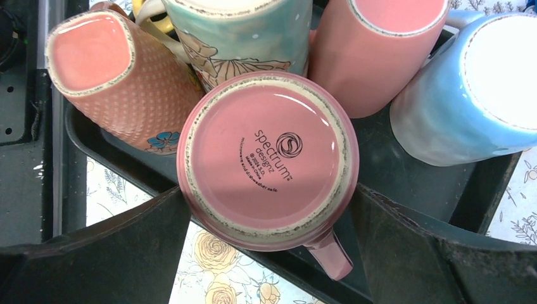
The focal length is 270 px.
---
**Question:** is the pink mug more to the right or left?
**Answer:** left

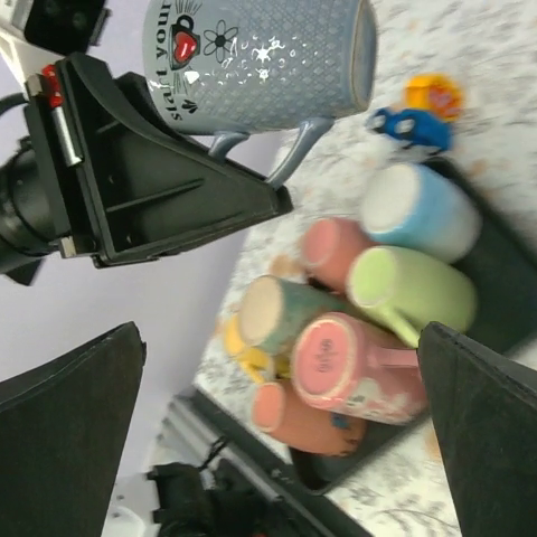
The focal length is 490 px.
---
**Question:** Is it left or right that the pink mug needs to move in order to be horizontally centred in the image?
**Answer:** left

